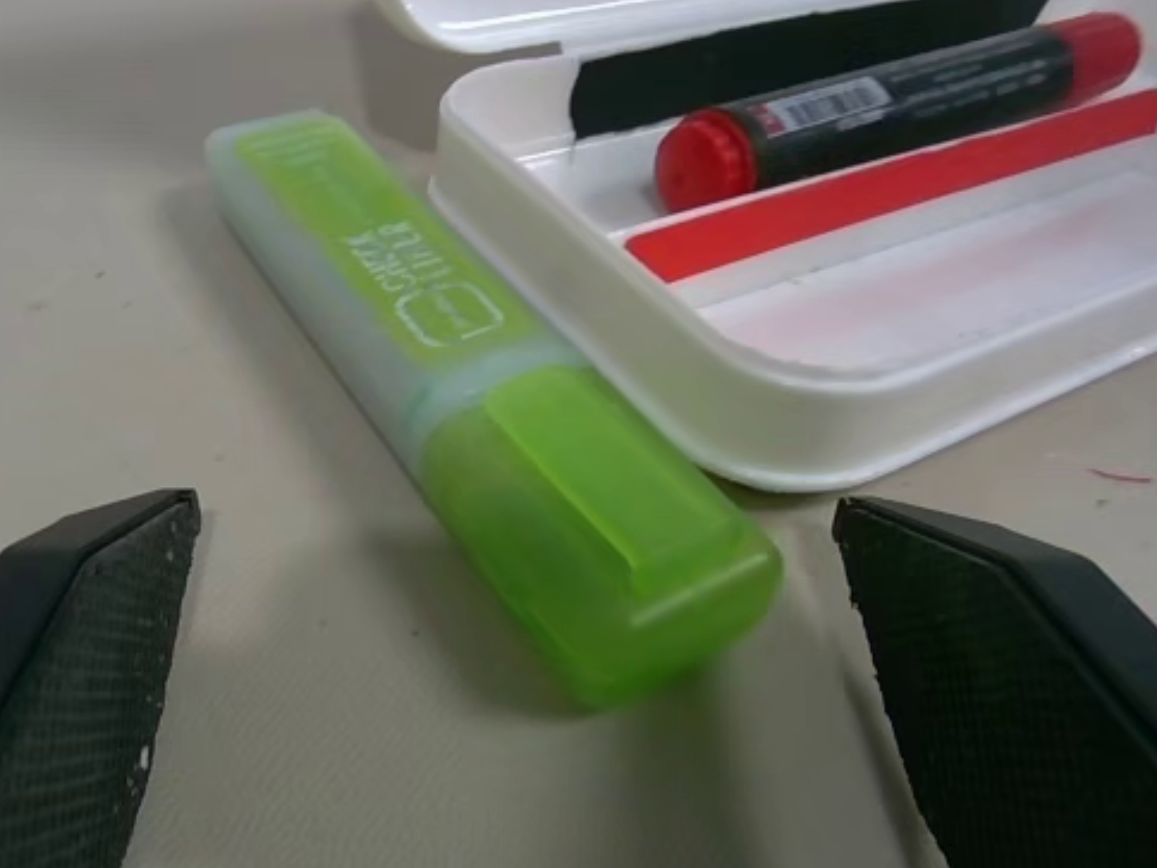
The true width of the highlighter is 25mm.
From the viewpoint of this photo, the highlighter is 106mm away.
